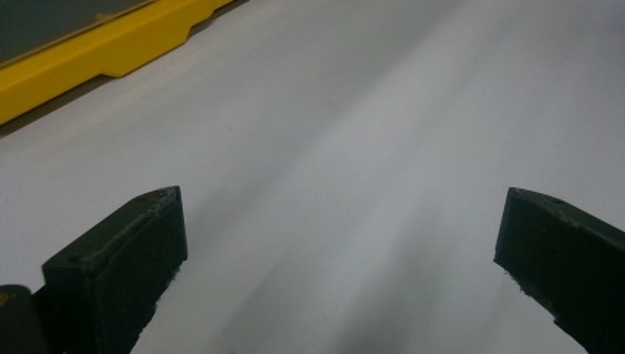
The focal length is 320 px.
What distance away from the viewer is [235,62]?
21.0 cm

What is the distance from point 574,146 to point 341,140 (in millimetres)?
134

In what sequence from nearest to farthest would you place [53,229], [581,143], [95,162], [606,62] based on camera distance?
[53,229]
[95,162]
[581,143]
[606,62]

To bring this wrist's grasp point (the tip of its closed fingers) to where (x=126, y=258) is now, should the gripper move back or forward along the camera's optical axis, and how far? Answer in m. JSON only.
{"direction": "back", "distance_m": 0.047}

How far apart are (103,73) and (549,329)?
0.25 meters

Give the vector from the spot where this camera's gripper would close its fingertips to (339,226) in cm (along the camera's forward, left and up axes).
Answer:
(3.3, -0.3, -1.5)

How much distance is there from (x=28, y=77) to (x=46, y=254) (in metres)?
0.09

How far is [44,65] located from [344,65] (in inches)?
6.54

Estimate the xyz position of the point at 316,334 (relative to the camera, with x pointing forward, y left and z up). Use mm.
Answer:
(121, -1, -59)

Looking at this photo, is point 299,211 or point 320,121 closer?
point 299,211

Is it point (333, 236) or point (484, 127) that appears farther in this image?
point (484, 127)

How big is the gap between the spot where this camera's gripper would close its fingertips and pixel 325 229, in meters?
0.04

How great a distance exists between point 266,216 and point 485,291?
0.10 metres

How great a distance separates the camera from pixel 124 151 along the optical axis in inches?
6.49

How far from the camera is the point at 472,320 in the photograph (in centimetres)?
12.6

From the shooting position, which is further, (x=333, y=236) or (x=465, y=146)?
(x=465, y=146)

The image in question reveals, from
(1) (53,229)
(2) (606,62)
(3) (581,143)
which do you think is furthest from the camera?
(2) (606,62)

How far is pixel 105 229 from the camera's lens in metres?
0.07

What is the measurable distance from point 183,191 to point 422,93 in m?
0.15

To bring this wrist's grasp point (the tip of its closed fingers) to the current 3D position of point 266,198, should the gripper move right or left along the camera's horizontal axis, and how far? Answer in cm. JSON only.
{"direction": "left", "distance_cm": 3.2}

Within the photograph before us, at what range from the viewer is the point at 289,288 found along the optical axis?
0.427 feet

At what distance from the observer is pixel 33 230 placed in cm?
13.8

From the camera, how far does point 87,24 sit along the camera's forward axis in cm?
17.6

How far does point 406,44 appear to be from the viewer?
0.23 meters

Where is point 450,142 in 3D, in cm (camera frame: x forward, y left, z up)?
(17.9, -7.7, 2.0)

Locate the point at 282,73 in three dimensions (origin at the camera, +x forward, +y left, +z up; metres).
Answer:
(0.206, 0.020, 0.067)

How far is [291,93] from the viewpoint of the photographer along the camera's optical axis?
0.641ft
